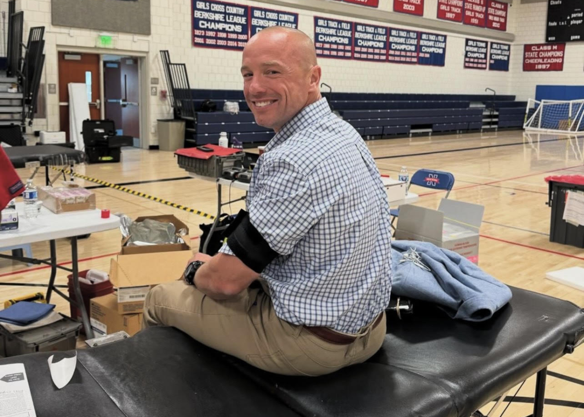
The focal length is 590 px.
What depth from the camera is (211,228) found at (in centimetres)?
450

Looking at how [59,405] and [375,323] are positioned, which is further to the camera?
[375,323]

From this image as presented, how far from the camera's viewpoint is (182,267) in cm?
323

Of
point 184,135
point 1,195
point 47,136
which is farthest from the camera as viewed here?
point 184,135

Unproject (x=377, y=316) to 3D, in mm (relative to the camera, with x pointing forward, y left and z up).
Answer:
(1898, -278, -350)

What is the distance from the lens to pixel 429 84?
1914cm

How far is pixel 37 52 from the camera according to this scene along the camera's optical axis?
9.92 m

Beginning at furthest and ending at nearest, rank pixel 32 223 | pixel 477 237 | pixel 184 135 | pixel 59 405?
pixel 184 135, pixel 477 237, pixel 32 223, pixel 59 405

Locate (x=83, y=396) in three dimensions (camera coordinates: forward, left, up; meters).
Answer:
(1.65, 0.58, -0.53)

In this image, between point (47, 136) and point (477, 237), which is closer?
point (477, 237)

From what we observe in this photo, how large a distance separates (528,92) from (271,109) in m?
22.3

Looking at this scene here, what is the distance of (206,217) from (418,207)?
3.09 m

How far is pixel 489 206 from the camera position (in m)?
7.46

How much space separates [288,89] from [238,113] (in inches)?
454

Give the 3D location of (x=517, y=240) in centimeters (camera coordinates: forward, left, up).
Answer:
(584, -224, -32)

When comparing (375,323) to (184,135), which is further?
(184,135)

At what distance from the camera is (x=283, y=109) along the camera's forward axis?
1824 mm

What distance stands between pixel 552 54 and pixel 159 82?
14.9 meters

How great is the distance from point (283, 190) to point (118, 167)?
9205mm

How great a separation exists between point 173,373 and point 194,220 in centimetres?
458

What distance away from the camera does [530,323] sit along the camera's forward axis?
2215 millimetres

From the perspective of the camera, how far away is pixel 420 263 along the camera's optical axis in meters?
2.33

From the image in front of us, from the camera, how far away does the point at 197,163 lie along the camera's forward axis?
191 inches
